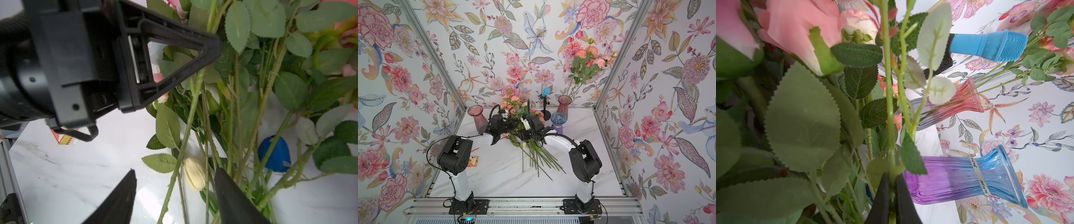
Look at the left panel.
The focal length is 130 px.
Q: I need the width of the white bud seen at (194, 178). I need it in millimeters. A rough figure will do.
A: 30 millimeters.
